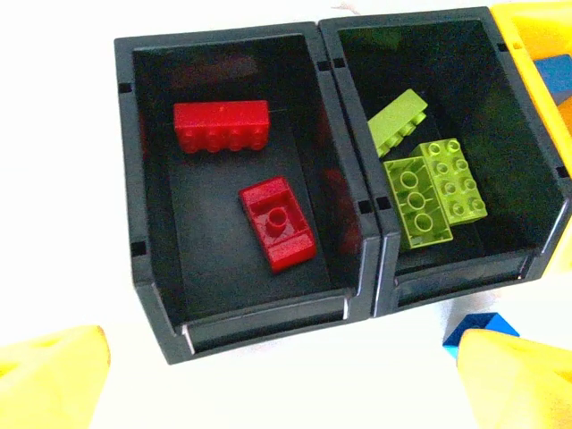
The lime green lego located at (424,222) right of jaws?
Yes.
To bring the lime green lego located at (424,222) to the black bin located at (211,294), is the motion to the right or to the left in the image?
Left.
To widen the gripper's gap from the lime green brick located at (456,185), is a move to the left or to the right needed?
Left.
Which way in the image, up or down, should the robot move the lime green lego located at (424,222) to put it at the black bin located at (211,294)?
Down.
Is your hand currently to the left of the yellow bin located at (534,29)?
Yes.
